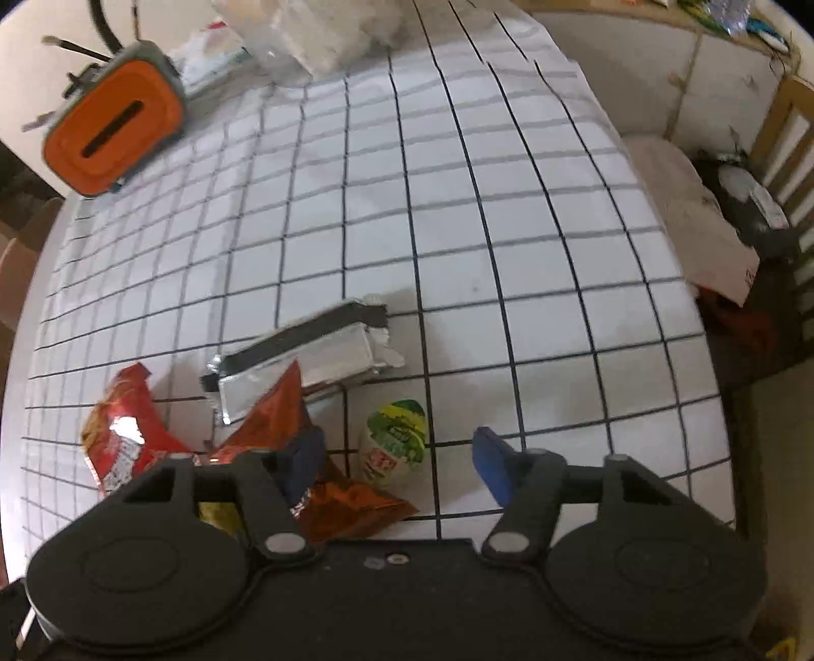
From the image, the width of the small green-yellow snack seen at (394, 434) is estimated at 3.3 centimetres.
